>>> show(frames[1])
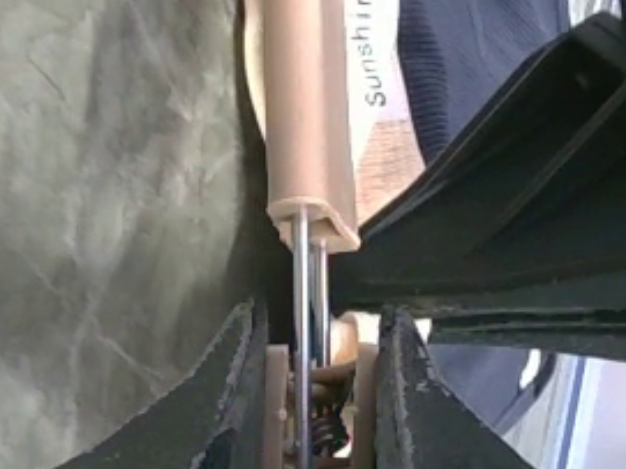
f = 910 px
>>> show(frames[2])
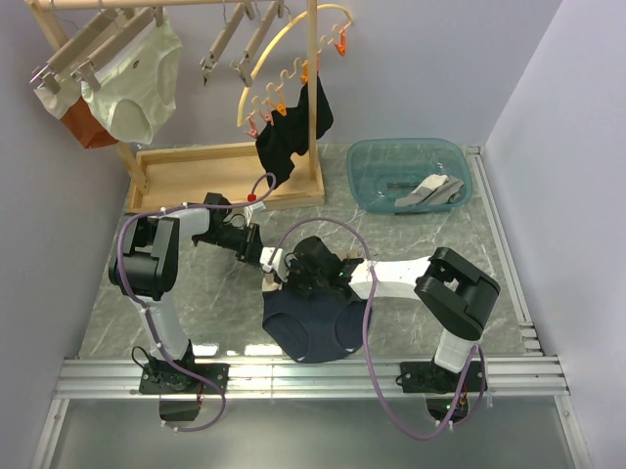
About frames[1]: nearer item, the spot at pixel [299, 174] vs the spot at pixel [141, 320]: The spot at pixel [299, 174].
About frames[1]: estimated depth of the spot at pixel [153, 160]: 203 millimeters.
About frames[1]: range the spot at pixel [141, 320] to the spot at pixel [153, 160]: 35 millimeters.
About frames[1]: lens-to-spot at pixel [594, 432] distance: 438 millimeters.
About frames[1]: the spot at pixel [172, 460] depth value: 86 millimeters.
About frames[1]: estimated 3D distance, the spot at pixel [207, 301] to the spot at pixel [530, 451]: 211 millimeters.
